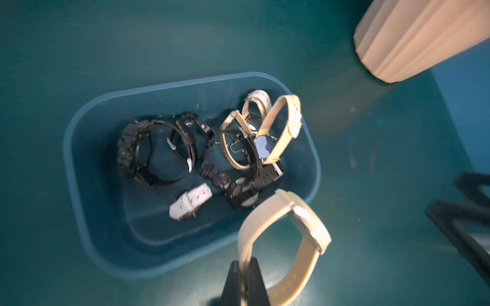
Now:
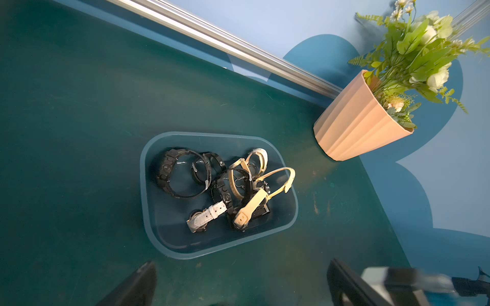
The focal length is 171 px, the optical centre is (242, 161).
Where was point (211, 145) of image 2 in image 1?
[183, 100]
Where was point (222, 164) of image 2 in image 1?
[205, 128]
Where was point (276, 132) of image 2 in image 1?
[292, 58]
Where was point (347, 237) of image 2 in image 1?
[398, 190]
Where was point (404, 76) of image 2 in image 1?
out of view
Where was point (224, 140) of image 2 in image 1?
[199, 89]
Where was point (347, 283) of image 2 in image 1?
on the gripper
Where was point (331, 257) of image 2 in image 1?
[372, 220]
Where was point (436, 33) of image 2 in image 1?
out of view
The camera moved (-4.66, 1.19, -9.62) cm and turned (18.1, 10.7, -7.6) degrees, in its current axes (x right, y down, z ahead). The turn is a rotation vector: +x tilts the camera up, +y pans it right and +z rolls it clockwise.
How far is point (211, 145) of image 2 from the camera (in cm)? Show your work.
Match in image 1: (183, 100)
Lens distortion: small
With the camera's turn undone = (183, 100) rotated by (-18.1, -10.7, 7.6) degrees = (155, 145)
Disparity in x = 155 − 211 = -56 px
Pixels from centre = 155 − 242 = -87 px
Depth = (focal length × move right − pixels from centre × move ahead) / disparity = (171 × (-4.66) − (-87) × (-9.62)) / (-56) = (-796.86 − 836.94) / (-56) = -1633.8 / (-56) = 29.2 cm
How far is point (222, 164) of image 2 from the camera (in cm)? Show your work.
Match in image 1: (205, 128)
Lens distortion: small
With the camera's turn undone = (205, 128) rotated by (-18.1, -10.7, 7.6) degrees = (172, 175)
Disparity in x = 172 − 222 = -50 px
Pixels from centre = 172 − 242 = -70 px
Depth = (focal length × move right − pixels from centre × move ahead) / disparity = (171 × (-4.66) − (-70) × (-9.62)) / (-50) = (-796.86 − 673.4) / (-50) = -1470.26 / (-50) = 29.4 cm
